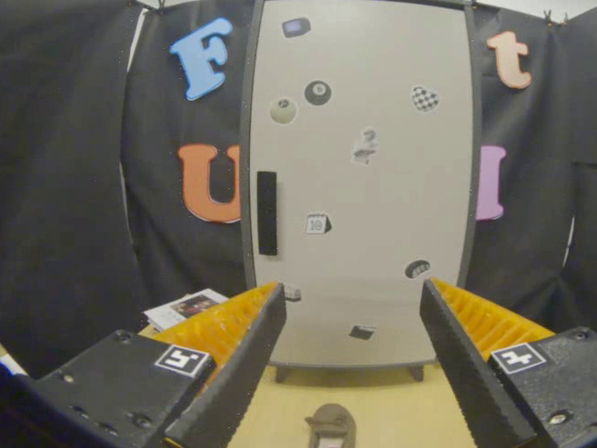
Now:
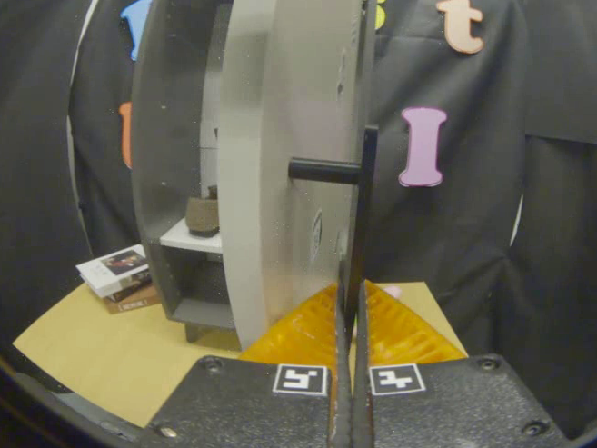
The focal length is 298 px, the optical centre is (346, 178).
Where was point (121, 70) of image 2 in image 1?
[176, 110]
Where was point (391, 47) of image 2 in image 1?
hidden
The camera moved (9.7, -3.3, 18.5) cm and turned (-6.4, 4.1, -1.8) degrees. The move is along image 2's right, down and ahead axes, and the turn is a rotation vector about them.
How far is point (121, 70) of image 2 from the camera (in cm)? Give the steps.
In image 1: (176, 110)
Lens distortion: too large to triangulate
Depth ≈ 83.0 cm
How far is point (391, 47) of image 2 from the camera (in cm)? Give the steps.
In image 1: hidden, so can't triangulate
Depth ≈ 92.9 cm
